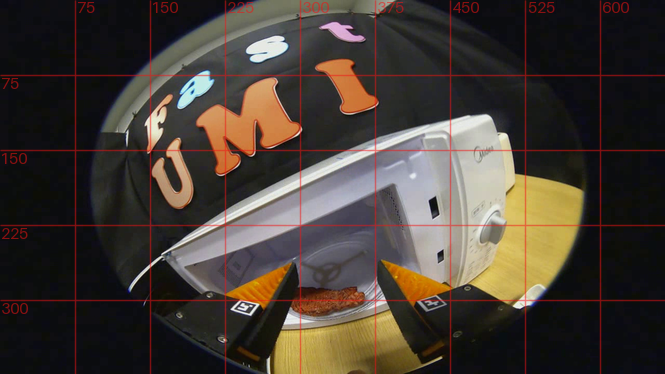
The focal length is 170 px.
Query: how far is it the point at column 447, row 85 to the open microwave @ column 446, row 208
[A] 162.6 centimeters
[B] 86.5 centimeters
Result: B
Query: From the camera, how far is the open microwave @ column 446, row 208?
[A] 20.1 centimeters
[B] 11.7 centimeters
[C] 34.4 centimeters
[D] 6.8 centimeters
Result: B
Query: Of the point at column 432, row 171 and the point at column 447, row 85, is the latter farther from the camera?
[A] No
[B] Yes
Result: B
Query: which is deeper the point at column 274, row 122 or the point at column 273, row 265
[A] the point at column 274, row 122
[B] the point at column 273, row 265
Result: A
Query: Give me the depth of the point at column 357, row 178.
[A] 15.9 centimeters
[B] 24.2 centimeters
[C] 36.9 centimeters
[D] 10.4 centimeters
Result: D
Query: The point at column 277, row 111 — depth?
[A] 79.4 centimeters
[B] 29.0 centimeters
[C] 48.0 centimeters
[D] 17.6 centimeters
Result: C
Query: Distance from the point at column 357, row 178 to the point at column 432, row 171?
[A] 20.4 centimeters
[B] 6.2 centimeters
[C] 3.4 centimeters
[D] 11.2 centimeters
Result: B
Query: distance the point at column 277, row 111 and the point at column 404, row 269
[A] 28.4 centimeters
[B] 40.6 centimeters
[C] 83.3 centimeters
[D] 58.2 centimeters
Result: D
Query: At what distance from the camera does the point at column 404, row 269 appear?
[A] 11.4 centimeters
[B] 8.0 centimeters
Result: A
